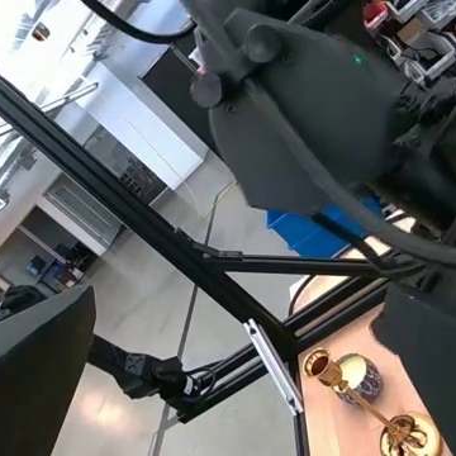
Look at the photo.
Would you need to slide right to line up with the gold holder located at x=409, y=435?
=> Yes
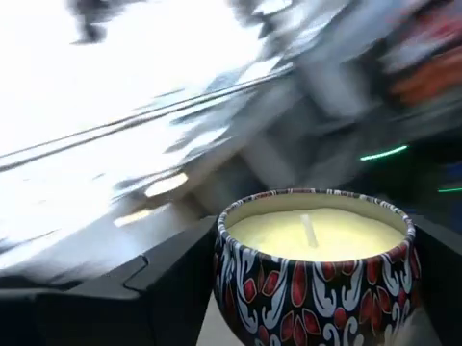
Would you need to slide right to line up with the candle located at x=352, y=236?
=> Yes
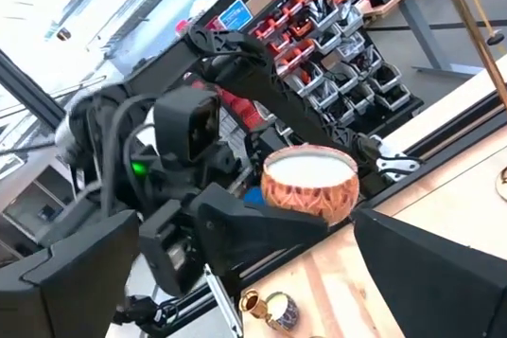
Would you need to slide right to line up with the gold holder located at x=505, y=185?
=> Yes
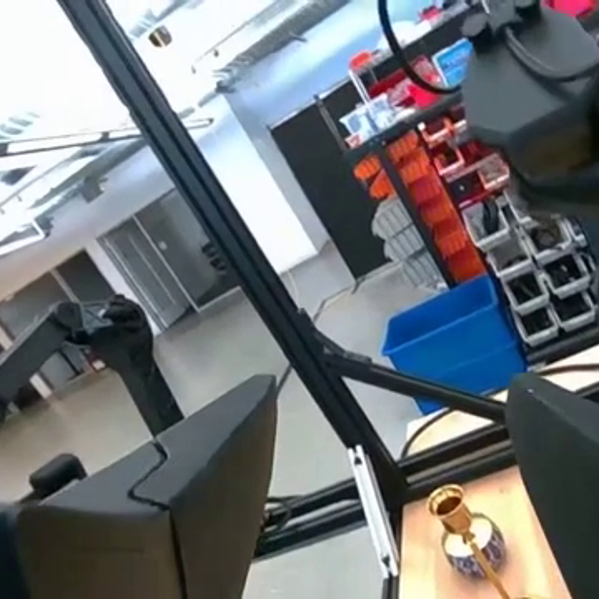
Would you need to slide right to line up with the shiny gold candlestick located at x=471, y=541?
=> Yes
